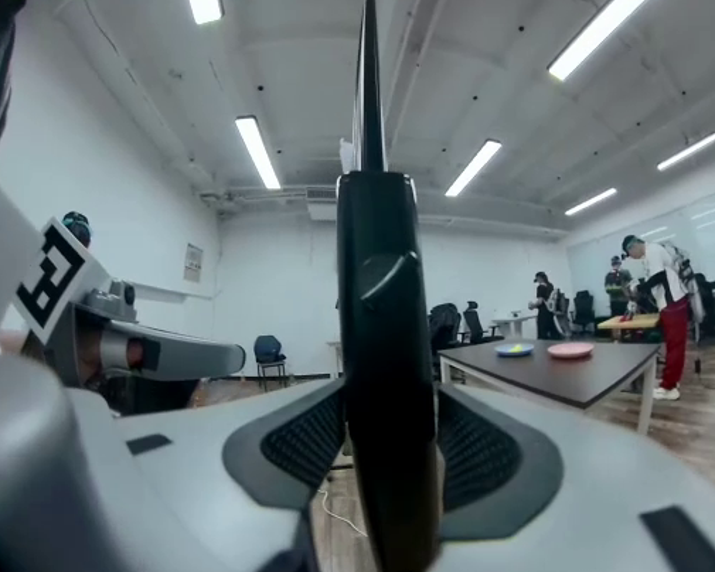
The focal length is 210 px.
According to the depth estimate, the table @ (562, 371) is 0.61 m from the camera.
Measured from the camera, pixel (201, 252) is 3.17 m away.
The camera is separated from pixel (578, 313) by 3.40 m.
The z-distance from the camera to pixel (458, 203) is 3.83 m.
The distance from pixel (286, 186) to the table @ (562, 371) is 3.40 m.
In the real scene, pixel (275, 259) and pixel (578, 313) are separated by 6.66 m, point to point.
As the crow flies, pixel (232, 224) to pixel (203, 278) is 1.13 m.
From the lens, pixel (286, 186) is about 2.84 m away.
